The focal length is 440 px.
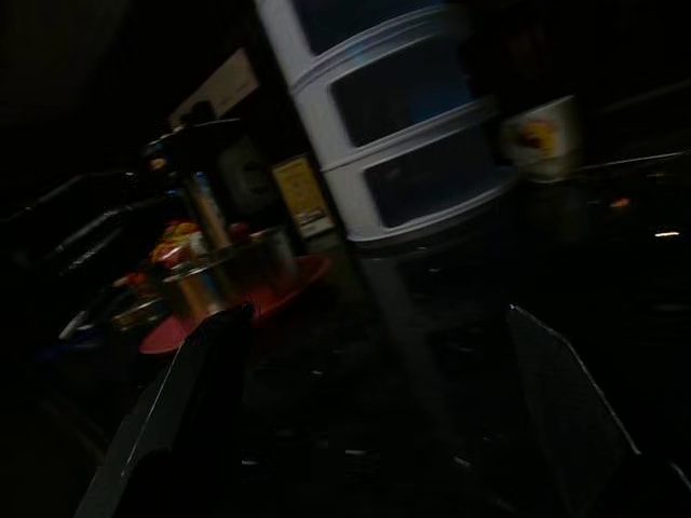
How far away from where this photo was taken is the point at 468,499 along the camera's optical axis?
0.474ft

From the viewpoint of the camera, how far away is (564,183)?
0.470 meters

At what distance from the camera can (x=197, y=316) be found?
424mm

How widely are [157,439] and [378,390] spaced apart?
18.0cm

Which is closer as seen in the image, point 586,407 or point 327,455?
point 586,407

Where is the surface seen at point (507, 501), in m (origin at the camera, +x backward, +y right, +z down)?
(-0.137, 0.053, 0.079)

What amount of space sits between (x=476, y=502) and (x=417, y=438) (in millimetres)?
44

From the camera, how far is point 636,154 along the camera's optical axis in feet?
1.517

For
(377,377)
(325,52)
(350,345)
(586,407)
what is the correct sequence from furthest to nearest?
(325,52)
(350,345)
(377,377)
(586,407)

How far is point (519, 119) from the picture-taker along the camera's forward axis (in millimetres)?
513

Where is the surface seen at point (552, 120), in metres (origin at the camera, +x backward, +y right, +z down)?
(-0.496, 0.240, -0.150)

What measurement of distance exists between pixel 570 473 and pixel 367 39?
1.519ft

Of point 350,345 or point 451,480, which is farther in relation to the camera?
point 350,345

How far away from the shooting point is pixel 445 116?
0.474 metres

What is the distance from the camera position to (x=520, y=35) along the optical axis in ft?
1.895

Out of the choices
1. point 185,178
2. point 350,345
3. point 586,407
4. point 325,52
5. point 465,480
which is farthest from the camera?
point 185,178

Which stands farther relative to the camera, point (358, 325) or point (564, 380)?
point (358, 325)

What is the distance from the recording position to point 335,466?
18.8 cm

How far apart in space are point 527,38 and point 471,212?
0.876 ft

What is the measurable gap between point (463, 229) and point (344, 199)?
160 mm

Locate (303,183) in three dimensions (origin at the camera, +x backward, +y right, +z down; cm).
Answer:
(-81.0, -7.0, -12.6)

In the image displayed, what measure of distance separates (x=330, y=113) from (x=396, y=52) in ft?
0.321

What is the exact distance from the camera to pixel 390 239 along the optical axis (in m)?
0.528
